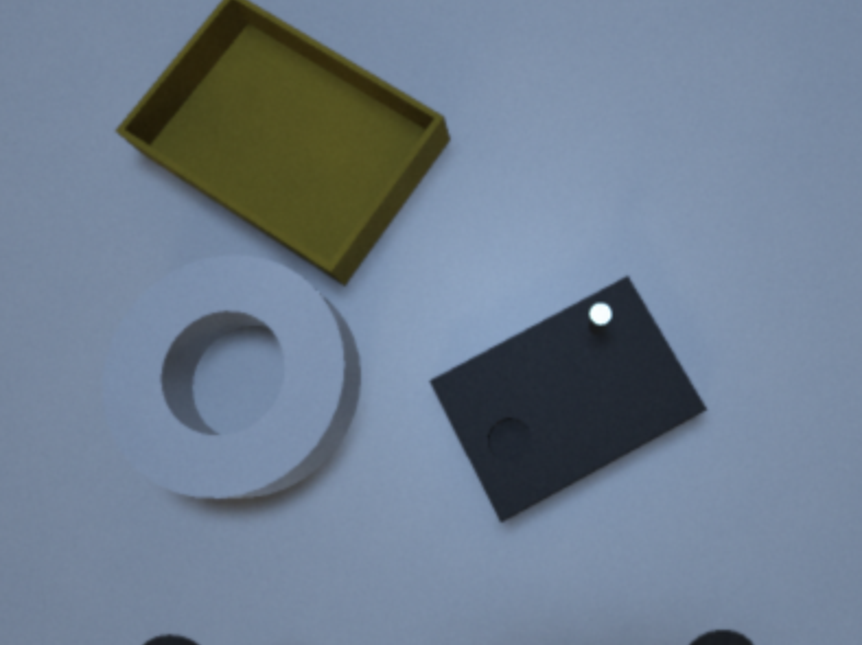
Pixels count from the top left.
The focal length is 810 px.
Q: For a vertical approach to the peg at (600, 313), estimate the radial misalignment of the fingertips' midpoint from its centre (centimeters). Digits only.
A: 8
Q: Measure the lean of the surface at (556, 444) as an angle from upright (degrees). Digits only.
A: 90
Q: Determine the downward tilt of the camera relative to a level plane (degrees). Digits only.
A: 75
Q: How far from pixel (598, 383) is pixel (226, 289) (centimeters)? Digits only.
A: 10
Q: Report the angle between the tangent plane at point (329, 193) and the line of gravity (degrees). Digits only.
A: 90
